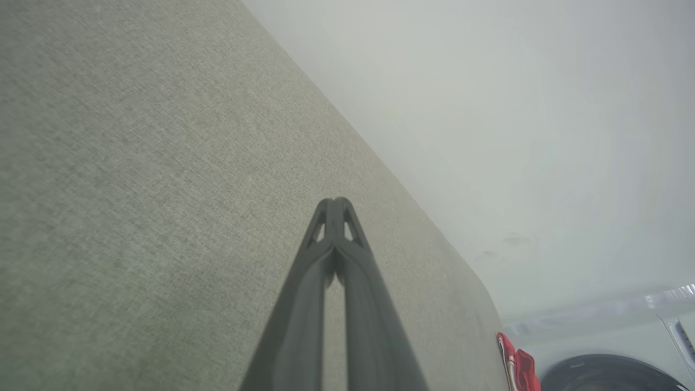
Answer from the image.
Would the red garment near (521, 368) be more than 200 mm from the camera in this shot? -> Yes.
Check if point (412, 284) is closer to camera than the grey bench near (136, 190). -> No.
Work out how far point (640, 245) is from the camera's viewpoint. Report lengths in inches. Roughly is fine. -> I'd estimate 30 in.
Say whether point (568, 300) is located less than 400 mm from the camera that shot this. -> No.
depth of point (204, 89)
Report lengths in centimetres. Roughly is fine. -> Estimated at 22 cm.
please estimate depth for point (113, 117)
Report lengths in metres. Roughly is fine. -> It's about 0.15 m away.
